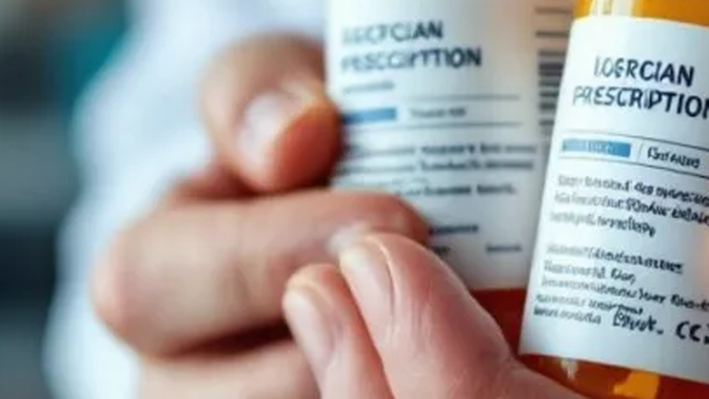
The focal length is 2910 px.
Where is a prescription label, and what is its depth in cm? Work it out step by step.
Position in the image: (664, 199)
Edges: (640, 366), (690, 25)
Apparent span = sqrt((690 - 640)^2 + (366 - 25)^2) = 345 px
Real span: about 4.6 cm
Depth = focal length * real span / apparent span = 2910 * 4.6 / 345 = 38.8 cm
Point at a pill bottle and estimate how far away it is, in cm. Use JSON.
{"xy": [448, 28], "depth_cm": 41.1}
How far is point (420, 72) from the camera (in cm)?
41.1
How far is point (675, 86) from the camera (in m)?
0.385
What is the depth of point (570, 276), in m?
0.390
